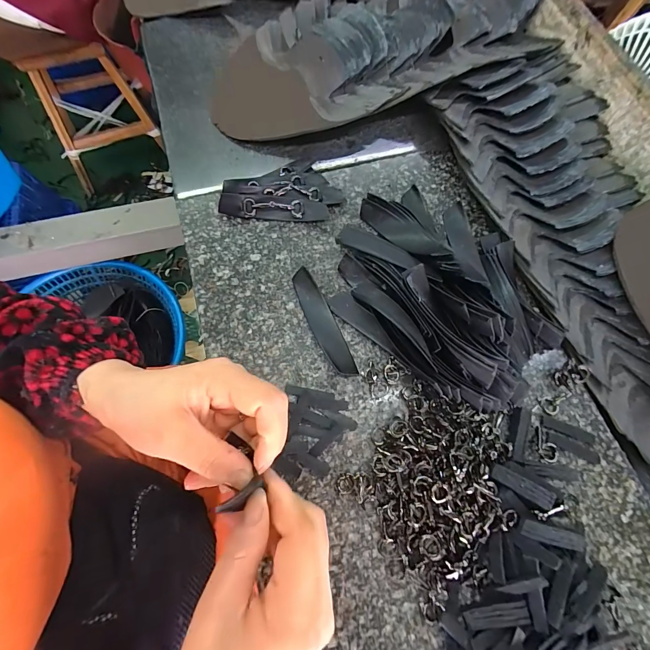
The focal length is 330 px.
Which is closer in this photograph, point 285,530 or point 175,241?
point 285,530

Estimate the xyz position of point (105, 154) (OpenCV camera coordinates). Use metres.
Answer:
(-0.763, -0.593, 1.156)

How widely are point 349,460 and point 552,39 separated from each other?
0.597m

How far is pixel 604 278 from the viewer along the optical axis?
358 mm

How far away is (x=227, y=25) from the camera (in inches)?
20.15

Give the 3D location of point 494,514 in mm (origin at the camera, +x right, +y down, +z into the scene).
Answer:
(137, 153, 269)

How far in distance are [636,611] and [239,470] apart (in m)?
0.345

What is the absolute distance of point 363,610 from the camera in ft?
0.854

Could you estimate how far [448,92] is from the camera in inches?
16.91

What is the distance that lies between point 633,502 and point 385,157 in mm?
437

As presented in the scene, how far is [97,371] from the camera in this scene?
8.71 inches

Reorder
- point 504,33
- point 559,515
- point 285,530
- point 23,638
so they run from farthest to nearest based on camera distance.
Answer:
point 504,33 > point 559,515 > point 23,638 > point 285,530

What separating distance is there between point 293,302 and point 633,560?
1.227 ft

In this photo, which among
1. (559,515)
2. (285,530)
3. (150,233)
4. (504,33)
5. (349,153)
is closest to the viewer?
(285,530)

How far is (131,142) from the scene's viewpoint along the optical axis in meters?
1.163

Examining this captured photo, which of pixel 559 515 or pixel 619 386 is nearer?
pixel 559 515

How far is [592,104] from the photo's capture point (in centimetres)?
42.3

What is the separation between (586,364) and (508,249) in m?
0.139

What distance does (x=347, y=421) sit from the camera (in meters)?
0.307

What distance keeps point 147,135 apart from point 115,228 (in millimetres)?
457

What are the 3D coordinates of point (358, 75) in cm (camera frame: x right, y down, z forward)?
(4.3, -32.2, 42.9)

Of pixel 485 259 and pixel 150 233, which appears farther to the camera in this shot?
pixel 150 233

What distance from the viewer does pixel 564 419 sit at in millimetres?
319
